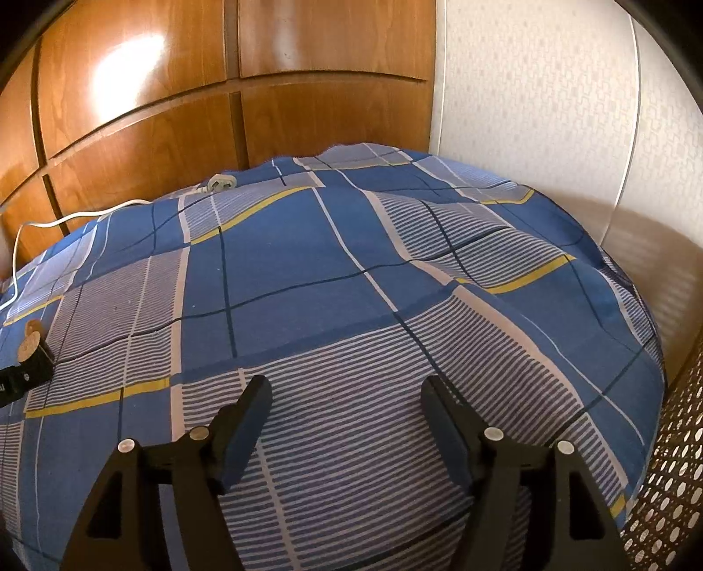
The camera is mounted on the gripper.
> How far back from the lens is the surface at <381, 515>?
79 millimeters
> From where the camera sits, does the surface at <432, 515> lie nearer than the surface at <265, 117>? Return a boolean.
True
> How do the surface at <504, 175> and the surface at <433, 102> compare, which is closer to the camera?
The surface at <504, 175>
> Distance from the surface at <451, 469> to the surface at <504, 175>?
476 millimeters
